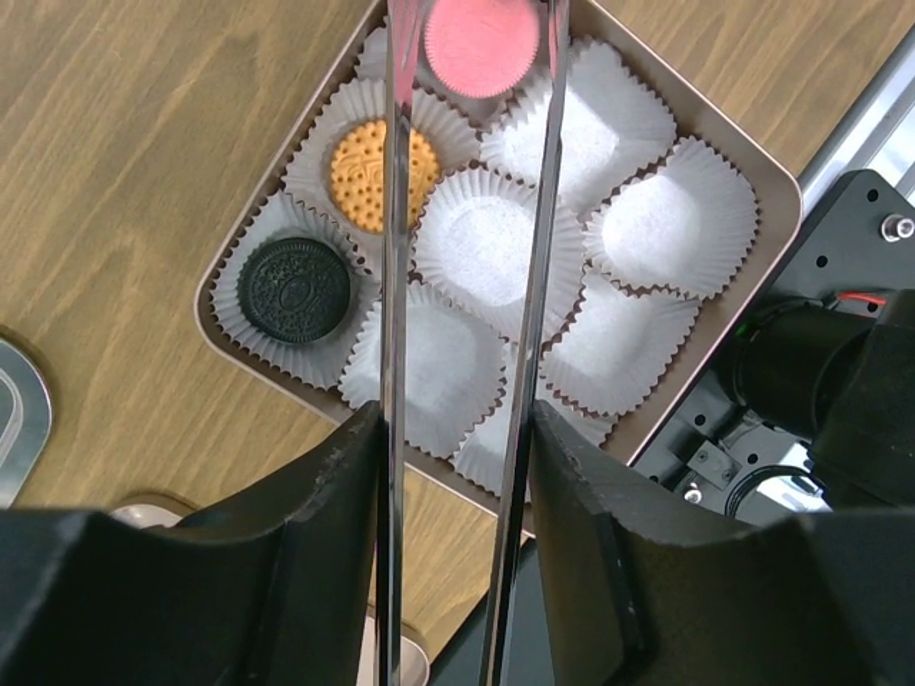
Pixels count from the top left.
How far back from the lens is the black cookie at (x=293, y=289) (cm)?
The black cookie at (x=293, y=289) sits about 24.5 centimetres away.
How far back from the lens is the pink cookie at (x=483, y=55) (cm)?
The pink cookie at (x=483, y=55) sits about 20.2 centimetres away.
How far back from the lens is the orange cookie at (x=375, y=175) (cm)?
The orange cookie at (x=375, y=175) sits about 24.1 centimetres away.
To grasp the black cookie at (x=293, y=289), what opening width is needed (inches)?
I'd say 1.9 inches.
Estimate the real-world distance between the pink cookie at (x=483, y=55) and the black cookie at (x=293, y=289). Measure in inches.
4.8 inches
